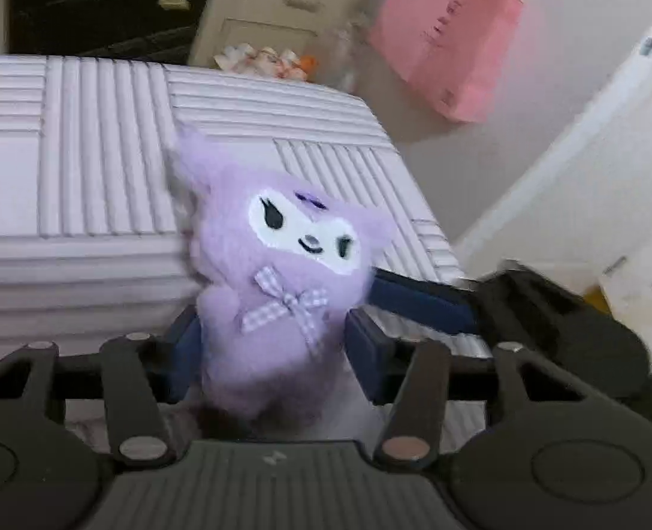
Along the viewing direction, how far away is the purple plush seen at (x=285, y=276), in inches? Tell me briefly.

About 5.7 in from the camera.

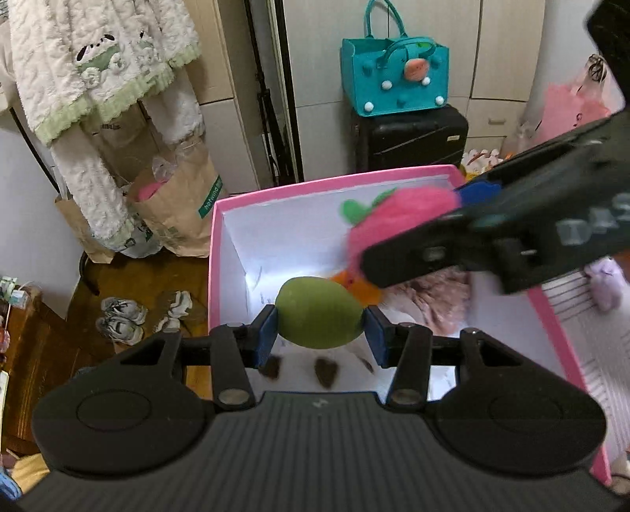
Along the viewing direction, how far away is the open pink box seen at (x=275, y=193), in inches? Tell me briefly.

About 8.4 in from the camera.

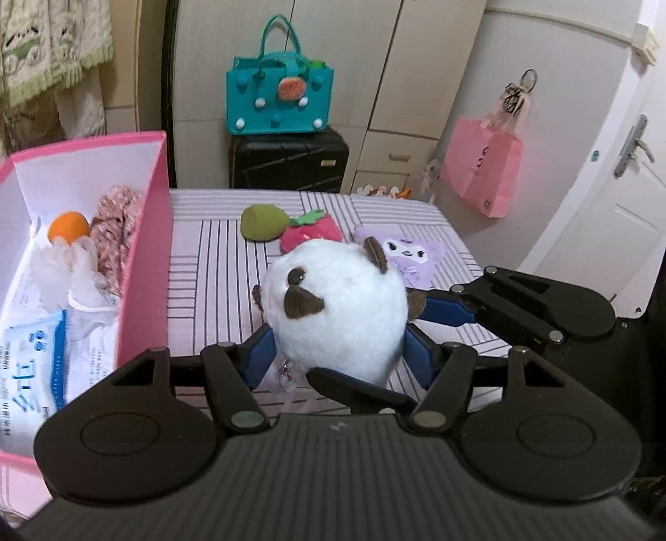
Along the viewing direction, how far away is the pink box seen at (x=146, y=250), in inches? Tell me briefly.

About 6.6 in from the camera.

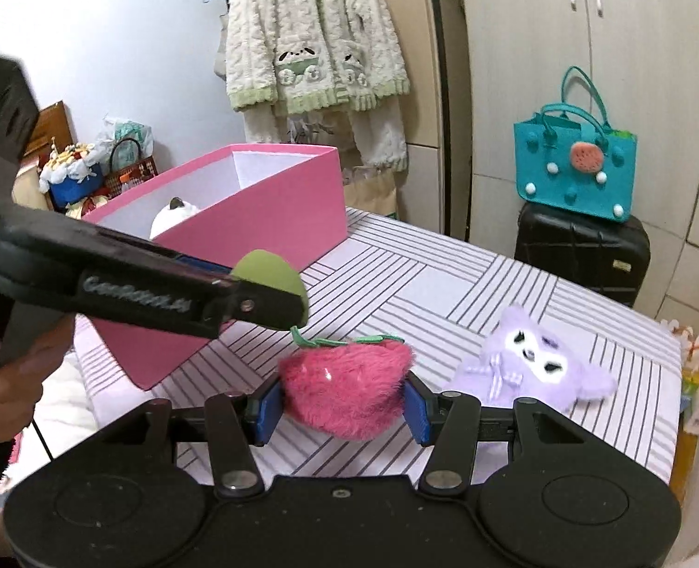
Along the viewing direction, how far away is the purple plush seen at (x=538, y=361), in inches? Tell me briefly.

About 7.1 in from the camera.

